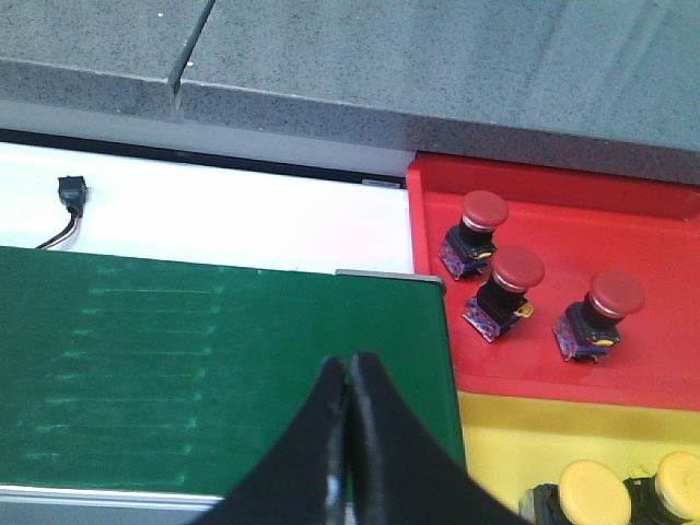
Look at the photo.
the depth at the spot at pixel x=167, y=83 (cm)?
approximately 45.3 cm
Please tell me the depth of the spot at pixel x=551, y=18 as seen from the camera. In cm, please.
approximately 63.4 cm
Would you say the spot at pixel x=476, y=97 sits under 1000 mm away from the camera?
yep
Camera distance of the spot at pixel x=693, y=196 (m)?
approximately 0.531 m
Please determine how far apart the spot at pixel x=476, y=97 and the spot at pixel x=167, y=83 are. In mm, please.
approximately 272 mm
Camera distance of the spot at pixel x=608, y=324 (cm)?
approximately 39.2 cm
